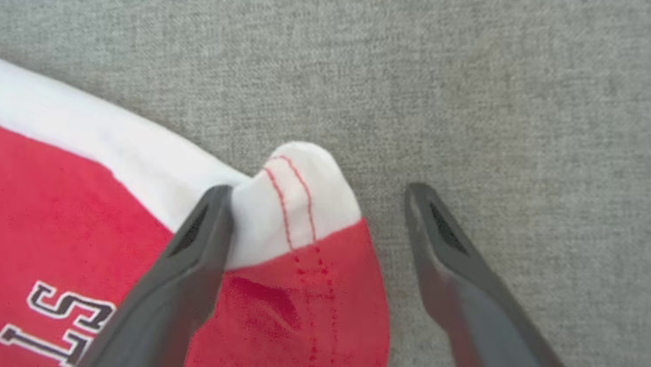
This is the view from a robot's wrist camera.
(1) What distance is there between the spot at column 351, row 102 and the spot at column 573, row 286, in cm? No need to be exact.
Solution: ~6 centimetres
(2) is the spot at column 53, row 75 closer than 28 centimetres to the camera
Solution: yes
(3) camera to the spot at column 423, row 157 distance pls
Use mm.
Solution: ~95 millimetres
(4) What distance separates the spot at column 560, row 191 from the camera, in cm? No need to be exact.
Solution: ~9 centimetres
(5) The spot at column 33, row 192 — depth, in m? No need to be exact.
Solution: ~0.11 metres
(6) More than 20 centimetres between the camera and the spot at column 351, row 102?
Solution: no
